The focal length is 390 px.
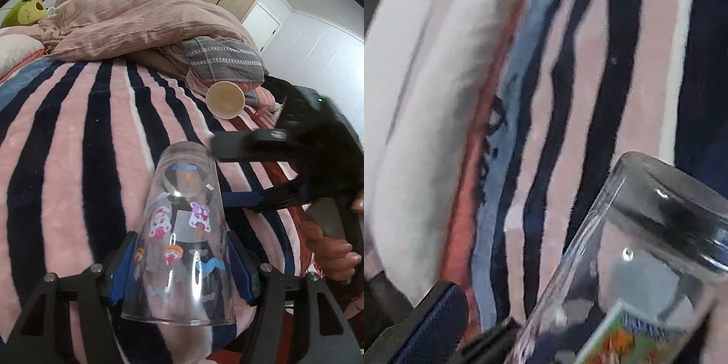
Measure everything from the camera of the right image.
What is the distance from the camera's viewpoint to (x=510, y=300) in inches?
12.07

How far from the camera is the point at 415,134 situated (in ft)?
1.299

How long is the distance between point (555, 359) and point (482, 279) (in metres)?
0.233

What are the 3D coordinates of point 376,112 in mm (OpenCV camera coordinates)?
(-369, -143, 772)

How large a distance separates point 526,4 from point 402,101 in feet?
1.512

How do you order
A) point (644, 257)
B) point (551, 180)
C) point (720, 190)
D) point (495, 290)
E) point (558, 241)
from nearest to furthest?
1. point (644, 257)
2. point (720, 190)
3. point (558, 241)
4. point (551, 180)
5. point (495, 290)

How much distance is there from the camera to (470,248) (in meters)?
0.388

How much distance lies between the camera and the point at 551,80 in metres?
0.306

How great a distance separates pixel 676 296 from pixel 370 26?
86.3 cm

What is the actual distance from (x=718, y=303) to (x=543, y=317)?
0.067 m

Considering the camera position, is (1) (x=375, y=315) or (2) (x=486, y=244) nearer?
(1) (x=375, y=315)

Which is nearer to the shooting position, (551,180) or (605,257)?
(605,257)

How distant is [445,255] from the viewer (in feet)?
1.254

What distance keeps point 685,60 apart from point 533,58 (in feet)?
0.689

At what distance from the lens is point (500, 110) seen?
15.76 inches

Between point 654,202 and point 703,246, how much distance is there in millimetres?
21

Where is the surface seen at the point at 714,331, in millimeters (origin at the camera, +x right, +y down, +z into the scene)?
(61, 58, 130)

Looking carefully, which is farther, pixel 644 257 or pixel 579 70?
pixel 579 70

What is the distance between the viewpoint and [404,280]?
37.4 cm

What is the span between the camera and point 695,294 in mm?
119

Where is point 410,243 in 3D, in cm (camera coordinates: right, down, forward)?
(-13.8, 6.1, 37.3)

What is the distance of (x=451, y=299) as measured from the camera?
0.108m

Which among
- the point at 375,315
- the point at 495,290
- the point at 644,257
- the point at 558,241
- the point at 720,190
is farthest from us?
the point at 495,290
